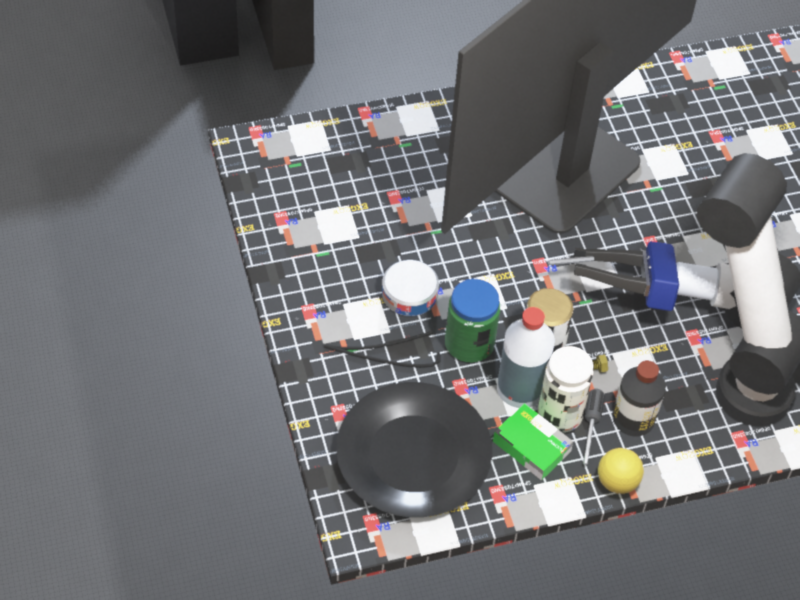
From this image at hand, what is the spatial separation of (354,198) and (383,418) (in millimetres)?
412

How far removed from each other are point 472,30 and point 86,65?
0.904 meters

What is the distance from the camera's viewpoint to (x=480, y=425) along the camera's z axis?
2372 mm

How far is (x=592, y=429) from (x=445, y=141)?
0.585m

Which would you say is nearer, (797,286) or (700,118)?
(797,286)

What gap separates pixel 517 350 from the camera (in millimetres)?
2308

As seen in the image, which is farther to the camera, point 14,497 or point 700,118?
point 14,497

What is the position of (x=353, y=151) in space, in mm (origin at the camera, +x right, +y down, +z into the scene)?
(-75, -240, 2684)

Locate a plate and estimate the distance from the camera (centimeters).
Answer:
(414, 449), 236.1 centimeters

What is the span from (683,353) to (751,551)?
82.5 cm

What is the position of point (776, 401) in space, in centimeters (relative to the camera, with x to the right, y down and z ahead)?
(54.3, 14.6, 239.6)

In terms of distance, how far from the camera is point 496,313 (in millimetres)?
2385

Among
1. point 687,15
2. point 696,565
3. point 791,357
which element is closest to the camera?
point 791,357

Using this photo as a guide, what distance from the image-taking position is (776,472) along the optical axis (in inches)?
93.27

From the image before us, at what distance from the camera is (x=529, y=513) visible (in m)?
2.313

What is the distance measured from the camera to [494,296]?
2381 millimetres

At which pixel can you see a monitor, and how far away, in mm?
(545, 97), 2427 mm

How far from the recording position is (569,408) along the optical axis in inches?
91.82

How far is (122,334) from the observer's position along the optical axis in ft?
11.119
